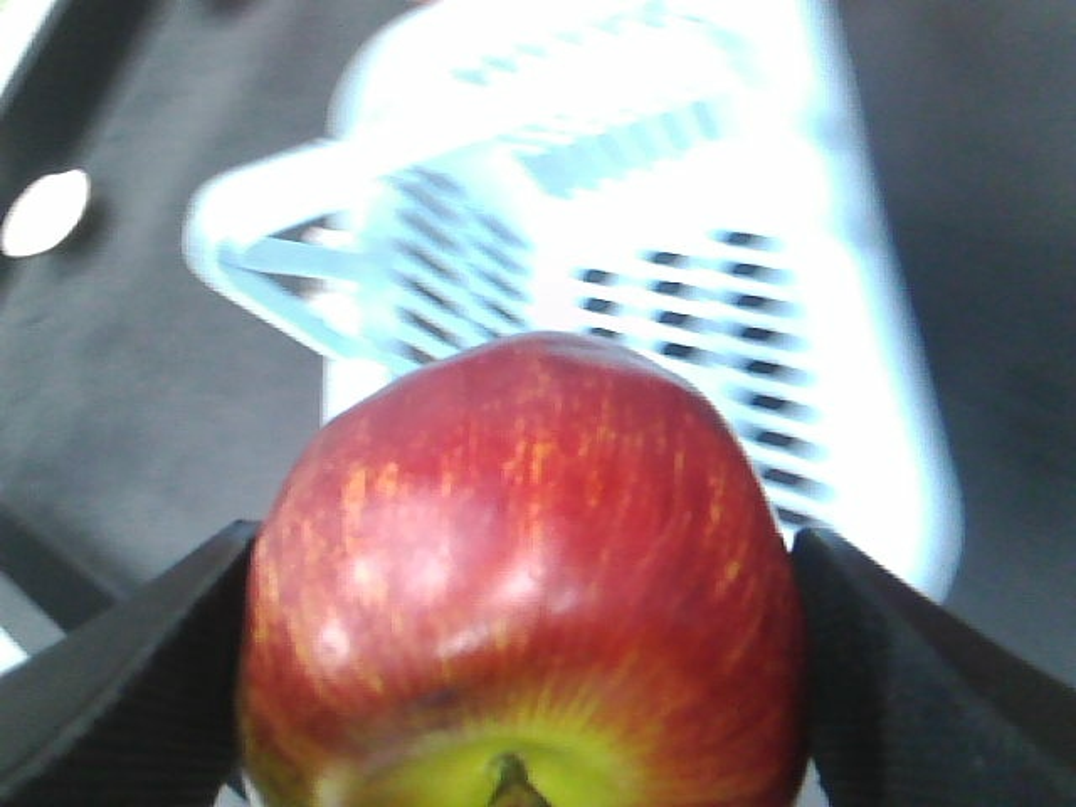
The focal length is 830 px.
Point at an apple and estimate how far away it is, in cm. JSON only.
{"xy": [525, 597], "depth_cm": 7.4}
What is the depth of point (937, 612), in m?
0.091
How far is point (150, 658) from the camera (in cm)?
8.2
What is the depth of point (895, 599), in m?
0.093
